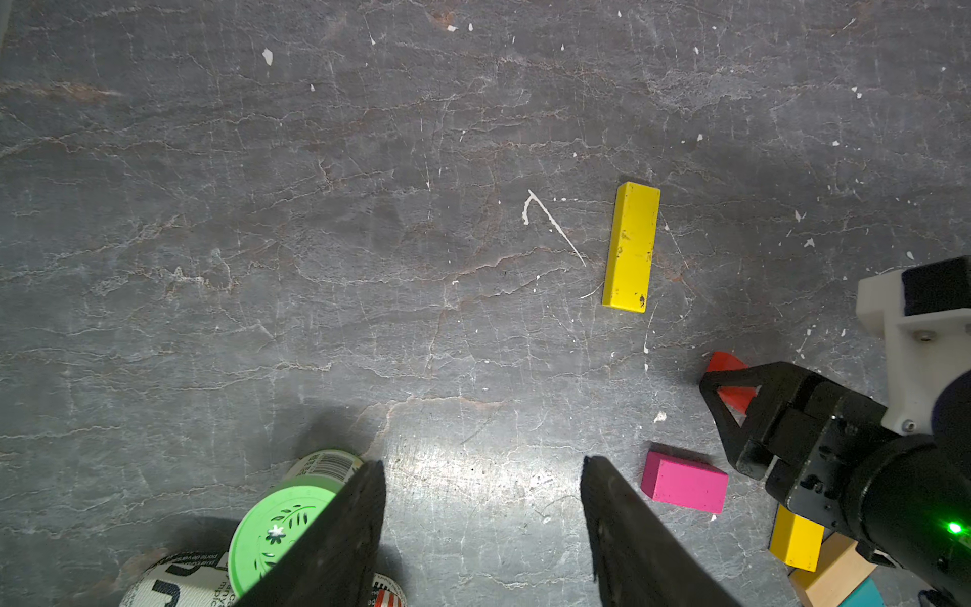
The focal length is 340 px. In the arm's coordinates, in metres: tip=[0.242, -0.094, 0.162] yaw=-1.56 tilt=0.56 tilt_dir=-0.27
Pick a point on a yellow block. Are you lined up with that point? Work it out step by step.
Yellow block: pixel (638, 199)
Where the gripper would land: (448, 383)
Offset right in the image ≈ 0.140 m
Offset up in the image ≈ 0.125 m
Image right, in the arm's axes = (cos(yaw), sin(yaw)) = (cos(-1.56), sin(-1.56)) = (0.011, -1.000)
Image up, in the arm's axes = (-sin(yaw), cos(yaw)) = (1.000, 0.011)
Move = offset right · image right + offset up · image up = 0.140 · (0.011, -1.000) + 0.125 · (1.000, 0.011) = (0.127, -0.139) m
New position = tip + move = (0.242, -0.094) + (0.127, -0.139) = (0.369, -0.233) m
Length of the move = √(0.127² + (-0.139)²) = 0.188 m
Lined up (within 0.02 m)? 0.188 ≥ 0.02, so no
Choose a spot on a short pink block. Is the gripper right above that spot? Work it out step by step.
Short pink block: pixel (686, 483)
Where the gripper would land: (448, 383)
Offset right in the image ≈ 0.174 m
Offset up in the image ≈ -0.073 m
Image right, in the arm's axes = (cos(yaw), sin(yaw)) = (cos(-1.56), sin(-1.56)) = (0.011, -1.000)
Image up, in the arm's axes = (-sin(yaw), cos(yaw)) = (1.000, 0.011)
Move = offset right · image right + offset up · image up = 0.174 · (0.011, -1.000) + (-0.073) · (1.000, 0.011) = (-0.071, -0.175) m
New position = tip + move = (0.242, -0.094) + (-0.071, -0.175) = (0.171, -0.269) m
Length of the move = √((-0.071)² + (-0.175)²) = 0.189 m
Lined up (within 0.02 m)? 0.189 ≥ 0.02, so no
